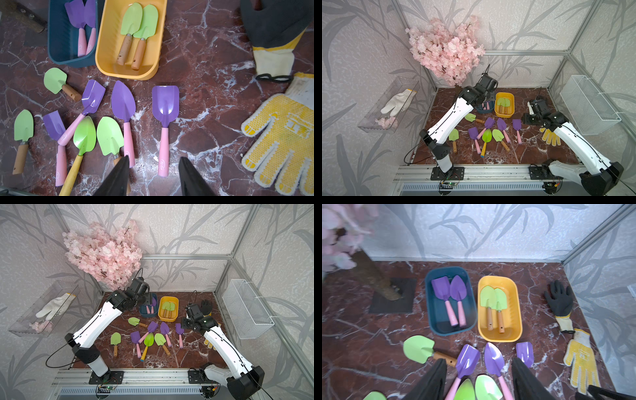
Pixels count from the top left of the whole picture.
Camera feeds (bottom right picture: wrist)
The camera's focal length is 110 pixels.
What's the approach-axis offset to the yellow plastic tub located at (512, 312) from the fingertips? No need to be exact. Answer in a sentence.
Looking down the gripper's axis, the fingertips are behind the yellow plastic tub located at (512, 312) by 34 cm.

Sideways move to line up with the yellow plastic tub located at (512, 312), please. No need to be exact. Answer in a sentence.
The lateral move that lines the hand up with the yellow plastic tub located at (512, 312) is 15 cm right.

